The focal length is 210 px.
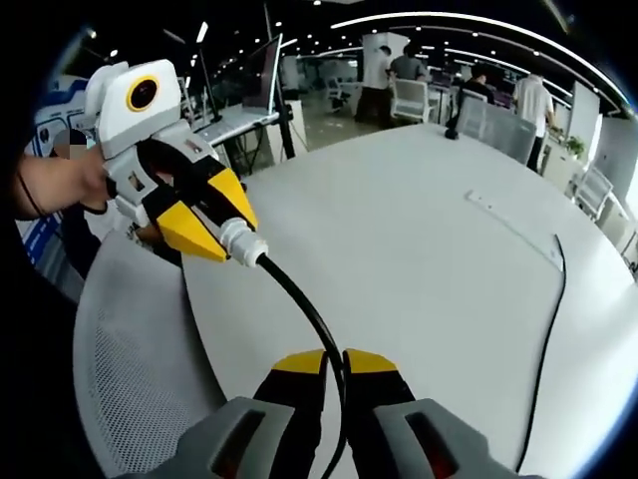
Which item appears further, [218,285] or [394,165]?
[394,165]

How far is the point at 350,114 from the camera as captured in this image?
3.60m

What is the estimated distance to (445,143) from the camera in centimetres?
65.4

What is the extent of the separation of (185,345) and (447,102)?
398.9 cm

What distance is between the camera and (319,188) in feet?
1.50

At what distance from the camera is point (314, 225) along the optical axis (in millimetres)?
371

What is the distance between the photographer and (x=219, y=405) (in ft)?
0.61

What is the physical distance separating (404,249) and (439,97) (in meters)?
3.63

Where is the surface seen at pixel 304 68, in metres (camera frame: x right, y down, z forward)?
(-0.544, -4.234, 3.612)

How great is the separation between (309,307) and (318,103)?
204.37 inches

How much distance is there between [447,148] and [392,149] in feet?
0.77

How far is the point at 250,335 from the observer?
0.786 ft

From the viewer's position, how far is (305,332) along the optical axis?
0.24 meters

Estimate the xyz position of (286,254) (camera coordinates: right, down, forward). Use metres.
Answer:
(-0.065, 0.011, 0.329)

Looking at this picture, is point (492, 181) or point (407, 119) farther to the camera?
point (407, 119)

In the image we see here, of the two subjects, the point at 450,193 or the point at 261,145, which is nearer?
the point at 450,193

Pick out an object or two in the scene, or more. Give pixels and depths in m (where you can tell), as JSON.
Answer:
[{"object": "mesh chair", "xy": [131, 400]}, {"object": "cable", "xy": [300, 293]}, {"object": "gland", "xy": [244, 242], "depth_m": 0.109}]

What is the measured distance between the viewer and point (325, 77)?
3537 millimetres
